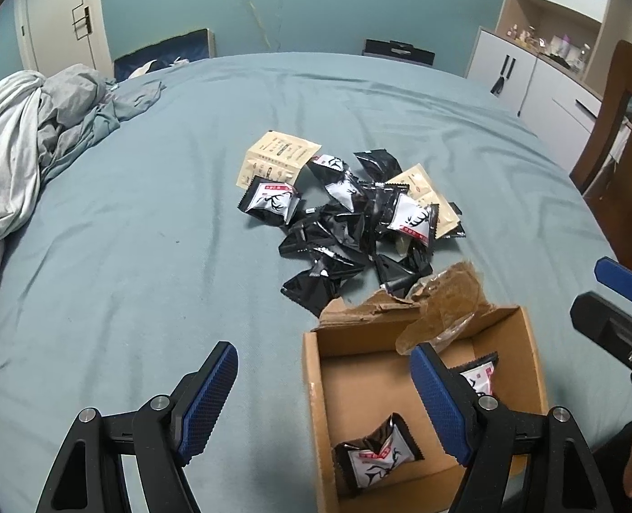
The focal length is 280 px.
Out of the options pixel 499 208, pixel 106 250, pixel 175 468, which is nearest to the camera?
pixel 175 468

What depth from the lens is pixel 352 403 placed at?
0.202 m

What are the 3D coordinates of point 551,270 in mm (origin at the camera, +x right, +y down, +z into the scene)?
(330, 15, 289)

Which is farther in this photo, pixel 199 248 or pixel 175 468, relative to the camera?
pixel 199 248

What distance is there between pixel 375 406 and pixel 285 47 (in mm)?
1826

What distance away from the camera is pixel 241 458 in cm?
16.8

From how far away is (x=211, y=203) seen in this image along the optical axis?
1.023 ft

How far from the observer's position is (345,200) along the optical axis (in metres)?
0.289

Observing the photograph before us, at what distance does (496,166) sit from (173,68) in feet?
3.106

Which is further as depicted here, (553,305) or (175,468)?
(553,305)

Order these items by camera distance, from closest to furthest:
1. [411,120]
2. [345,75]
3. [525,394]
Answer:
[525,394] < [411,120] < [345,75]

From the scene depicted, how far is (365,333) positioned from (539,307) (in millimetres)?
254

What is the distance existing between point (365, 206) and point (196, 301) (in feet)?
0.644

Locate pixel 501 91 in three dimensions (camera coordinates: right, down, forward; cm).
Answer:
(107.0, -99.3, 115.4)

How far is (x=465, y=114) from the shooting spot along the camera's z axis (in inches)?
20.83

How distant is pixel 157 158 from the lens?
367 millimetres

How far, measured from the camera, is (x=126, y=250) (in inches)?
10.55

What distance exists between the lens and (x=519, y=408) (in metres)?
0.157

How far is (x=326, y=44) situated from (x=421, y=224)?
65.57 inches

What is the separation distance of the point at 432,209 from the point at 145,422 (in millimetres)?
295

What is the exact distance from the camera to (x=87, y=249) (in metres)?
0.266

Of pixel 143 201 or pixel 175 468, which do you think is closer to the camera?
pixel 175 468

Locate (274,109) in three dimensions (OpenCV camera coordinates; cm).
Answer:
(-7.7, -27.0, 45.5)
